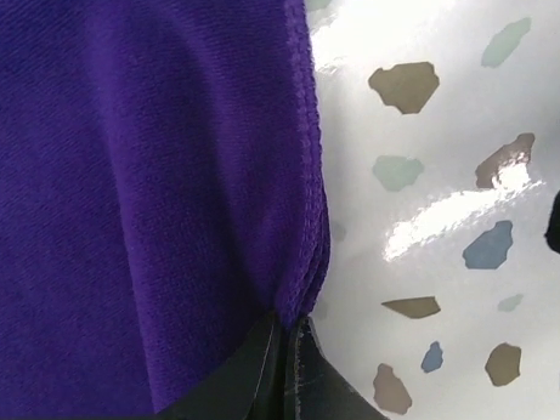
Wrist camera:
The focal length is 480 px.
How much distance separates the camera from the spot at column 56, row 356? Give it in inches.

6.1in.

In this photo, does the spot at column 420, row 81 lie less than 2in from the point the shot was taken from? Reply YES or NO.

NO.

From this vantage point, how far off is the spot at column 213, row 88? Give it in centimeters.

13.4cm.

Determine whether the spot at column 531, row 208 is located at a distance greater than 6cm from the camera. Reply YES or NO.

YES.

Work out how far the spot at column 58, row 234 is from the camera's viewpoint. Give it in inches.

5.7in.

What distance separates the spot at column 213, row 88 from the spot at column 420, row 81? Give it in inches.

2.3in.

